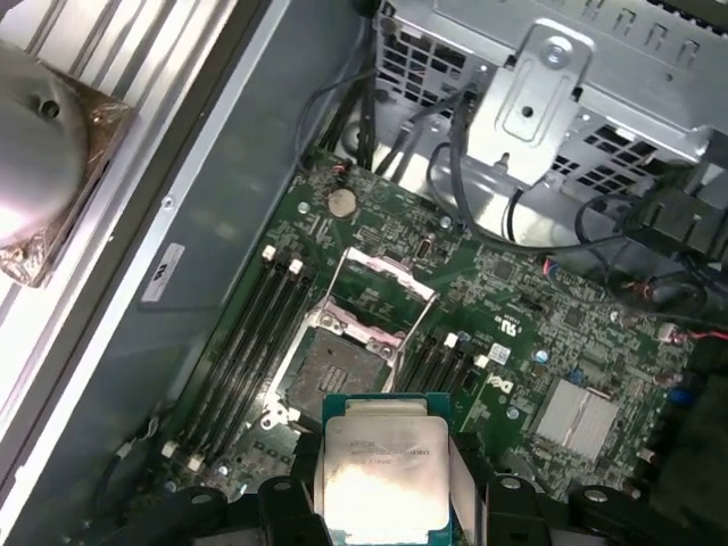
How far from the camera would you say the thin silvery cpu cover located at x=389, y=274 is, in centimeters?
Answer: 31.9 cm
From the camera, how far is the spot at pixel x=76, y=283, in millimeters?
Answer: 343 mm
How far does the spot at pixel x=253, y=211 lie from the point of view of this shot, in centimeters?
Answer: 28.5 cm
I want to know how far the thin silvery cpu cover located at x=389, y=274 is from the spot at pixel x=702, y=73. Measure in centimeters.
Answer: 21.1 cm
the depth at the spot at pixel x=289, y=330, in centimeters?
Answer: 31.5 cm
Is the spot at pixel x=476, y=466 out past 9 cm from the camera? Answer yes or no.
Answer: yes
